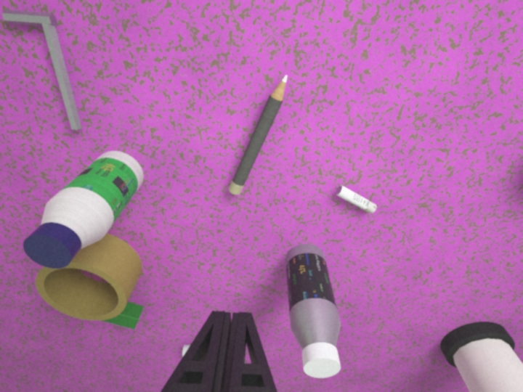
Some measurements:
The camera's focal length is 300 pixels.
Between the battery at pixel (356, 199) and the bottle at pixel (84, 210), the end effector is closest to the bottle.
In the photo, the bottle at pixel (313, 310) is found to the right of the gripper.
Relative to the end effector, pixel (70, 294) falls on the left.
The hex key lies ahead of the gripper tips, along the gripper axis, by 17 centimetres.
